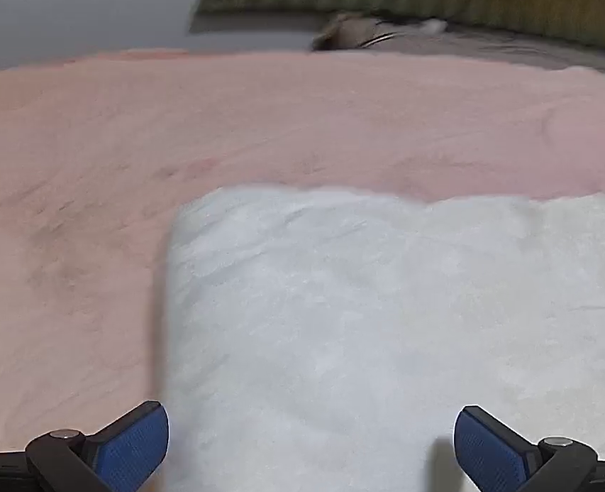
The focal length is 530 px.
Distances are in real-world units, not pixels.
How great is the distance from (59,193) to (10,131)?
6.54 inches

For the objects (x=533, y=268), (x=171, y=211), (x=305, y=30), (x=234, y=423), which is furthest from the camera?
(x=305, y=30)

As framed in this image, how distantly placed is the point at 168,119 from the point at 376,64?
0.346 metres

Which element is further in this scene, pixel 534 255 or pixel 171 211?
pixel 171 211

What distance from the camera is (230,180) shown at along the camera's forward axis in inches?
13.95

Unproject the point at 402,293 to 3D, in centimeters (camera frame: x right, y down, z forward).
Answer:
(4.0, 1.9, 20.9)

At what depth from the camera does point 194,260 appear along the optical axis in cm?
23.0

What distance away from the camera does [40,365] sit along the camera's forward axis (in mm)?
198

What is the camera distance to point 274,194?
279mm

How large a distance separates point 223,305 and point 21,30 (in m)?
1.535

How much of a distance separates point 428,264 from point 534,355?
0.203ft

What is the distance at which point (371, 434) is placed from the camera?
0.153 meters

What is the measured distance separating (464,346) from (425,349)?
0.051ft

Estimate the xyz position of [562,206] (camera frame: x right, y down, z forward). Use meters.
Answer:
(0.136, -0.023, 0.254)

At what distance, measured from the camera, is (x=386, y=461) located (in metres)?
0.145

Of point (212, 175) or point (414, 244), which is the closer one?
point (414, 244)

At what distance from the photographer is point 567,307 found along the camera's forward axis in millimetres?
202

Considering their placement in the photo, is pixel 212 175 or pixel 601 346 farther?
pixel 212 175

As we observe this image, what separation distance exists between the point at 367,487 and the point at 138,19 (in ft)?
4.953

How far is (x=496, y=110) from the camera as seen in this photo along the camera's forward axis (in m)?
0.553

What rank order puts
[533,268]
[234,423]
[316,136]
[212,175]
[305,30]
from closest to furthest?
[234,423] → [533,268] → [212,175] → [316,136] → [305,30]

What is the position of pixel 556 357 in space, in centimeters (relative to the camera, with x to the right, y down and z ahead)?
(9.7, 4.1, 18.3)

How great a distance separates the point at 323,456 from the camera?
14.6cm
